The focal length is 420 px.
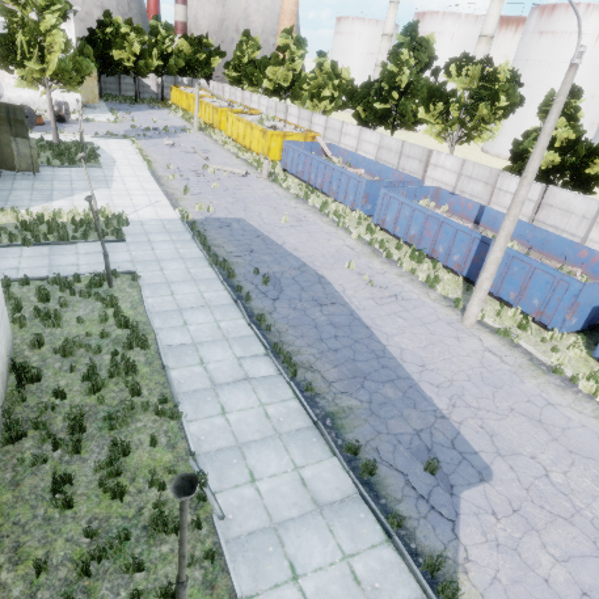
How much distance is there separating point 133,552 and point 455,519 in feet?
20.4

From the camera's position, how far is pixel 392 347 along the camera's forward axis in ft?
45.9

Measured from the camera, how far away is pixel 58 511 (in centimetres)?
725

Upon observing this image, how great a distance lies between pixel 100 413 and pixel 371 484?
251 inches

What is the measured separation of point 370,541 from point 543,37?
6263 cm

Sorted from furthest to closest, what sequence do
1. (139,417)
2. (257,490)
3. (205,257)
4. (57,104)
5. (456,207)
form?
1. (57,104)
2. (456,207)
3. (205,257)
4. (139,417)
5. (257,490)

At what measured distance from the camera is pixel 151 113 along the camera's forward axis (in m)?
53.1

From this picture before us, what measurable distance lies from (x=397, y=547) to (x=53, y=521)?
633 cm

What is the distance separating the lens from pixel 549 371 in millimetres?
14271

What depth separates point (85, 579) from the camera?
6.60 meters

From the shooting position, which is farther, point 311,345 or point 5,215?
point 5,215

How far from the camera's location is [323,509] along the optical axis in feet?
27.8

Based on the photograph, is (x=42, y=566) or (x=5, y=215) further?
(x=5, y=215)

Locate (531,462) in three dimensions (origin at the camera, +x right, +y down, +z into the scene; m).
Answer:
(5.54, 3.92, 10.62)

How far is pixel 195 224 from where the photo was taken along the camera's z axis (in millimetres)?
20179

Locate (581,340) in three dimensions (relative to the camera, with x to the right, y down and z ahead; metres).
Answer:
(9.76, 1.41, 15.49)

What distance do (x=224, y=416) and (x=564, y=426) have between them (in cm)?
917

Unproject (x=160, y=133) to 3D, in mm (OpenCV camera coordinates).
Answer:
(-14370, -17072, 41840)

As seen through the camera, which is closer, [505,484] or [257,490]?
[257,490]

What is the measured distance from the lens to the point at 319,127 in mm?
41716

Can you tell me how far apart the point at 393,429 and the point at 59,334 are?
31.7 feet

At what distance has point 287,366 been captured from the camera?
12.0 m

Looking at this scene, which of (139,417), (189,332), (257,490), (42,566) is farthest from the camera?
(189,332)
